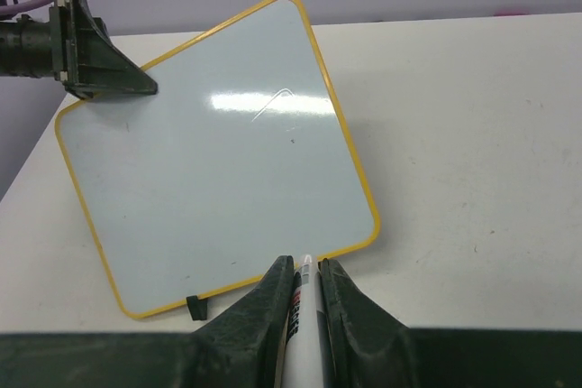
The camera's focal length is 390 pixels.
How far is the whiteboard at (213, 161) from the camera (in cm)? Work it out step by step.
Real span: about 33.8 cm
Edge pixels: (84, 209), (342, 114)
Apparent span = sqrt((342 - 84)^2 + (209 - 114)^2) = 275 px
Depth = focal length * real span / apparent span = 390 * 33.8 / 275 = 47.9 cm
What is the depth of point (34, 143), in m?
0.777
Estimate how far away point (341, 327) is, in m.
0.083
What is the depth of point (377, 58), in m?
0.614
